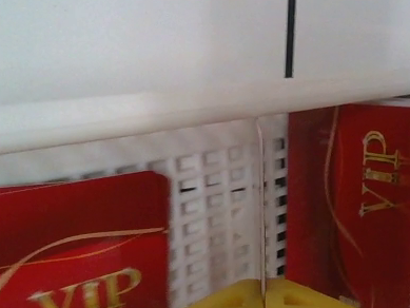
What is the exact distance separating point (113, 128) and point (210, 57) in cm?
4.1

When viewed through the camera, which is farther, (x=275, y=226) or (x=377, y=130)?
(x=275, y=226)

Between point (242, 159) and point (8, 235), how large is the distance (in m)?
0.07

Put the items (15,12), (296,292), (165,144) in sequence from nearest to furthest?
(296,292)
(15,12)
(165,144)

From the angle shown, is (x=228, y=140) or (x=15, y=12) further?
(x=228, y=140)

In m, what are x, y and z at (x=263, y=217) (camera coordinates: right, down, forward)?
(0.022, 0.023, 0.151)

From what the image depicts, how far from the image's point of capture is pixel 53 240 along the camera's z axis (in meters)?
0.12

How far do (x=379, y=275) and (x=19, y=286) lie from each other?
10.6cm

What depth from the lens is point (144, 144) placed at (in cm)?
12.7

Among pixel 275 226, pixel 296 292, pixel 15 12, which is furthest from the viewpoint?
pixel 275 226

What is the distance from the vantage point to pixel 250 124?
14.2cm

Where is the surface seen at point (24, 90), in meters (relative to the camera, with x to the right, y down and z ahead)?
(-0.046, -0.016, 0.112)

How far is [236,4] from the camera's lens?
0.451 ft

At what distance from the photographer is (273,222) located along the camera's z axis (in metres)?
0.15

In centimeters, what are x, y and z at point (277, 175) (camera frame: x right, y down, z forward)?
(2.7, 0.8, 15.0)

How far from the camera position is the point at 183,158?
0.13 meters

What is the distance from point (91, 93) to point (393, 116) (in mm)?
90

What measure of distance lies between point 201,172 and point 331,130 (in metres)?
0.05

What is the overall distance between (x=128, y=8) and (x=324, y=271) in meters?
0.11

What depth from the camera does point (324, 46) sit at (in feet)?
0.52

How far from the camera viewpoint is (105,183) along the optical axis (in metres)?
0.12

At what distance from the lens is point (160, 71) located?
12.9cm

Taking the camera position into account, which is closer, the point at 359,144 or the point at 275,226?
the point at 359,144
